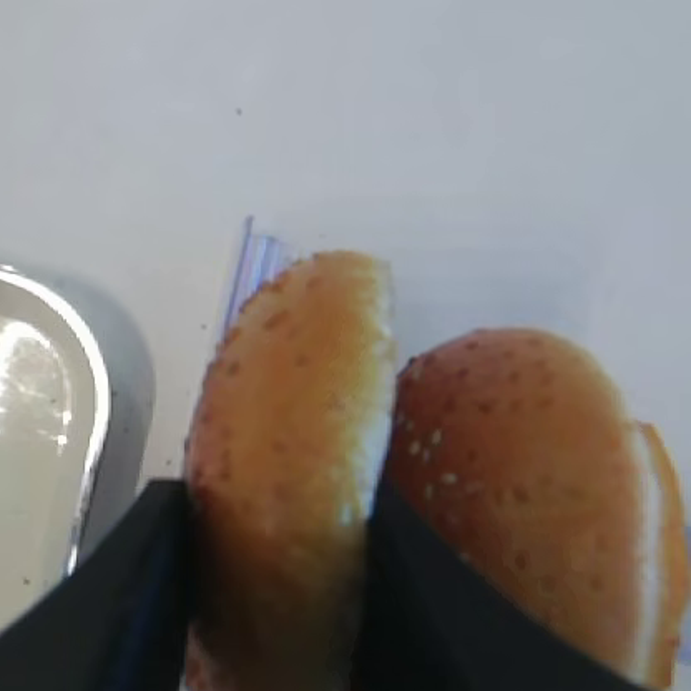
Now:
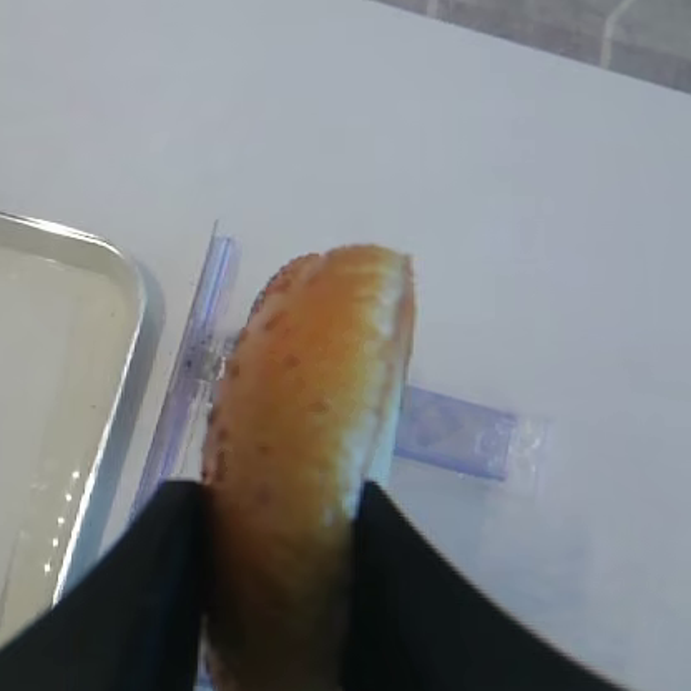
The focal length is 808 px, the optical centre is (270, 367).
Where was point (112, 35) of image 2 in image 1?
out of view
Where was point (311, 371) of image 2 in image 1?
moved
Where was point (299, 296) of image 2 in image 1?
moved
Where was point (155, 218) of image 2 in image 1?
[122, 194]
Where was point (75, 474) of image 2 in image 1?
out of view
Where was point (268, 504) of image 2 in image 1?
moved
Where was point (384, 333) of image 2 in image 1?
moved
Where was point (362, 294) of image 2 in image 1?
moved
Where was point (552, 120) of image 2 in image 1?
out of view
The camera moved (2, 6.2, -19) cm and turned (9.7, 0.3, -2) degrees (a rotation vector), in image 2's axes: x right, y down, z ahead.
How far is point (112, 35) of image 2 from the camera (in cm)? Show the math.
Match in image 1: out of view, so can't triangulate
Depth ≈ 40.2 cm
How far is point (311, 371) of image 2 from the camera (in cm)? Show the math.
Match in image 1: it moved, so can't triangulate
Depth ≈ 11.0 cm
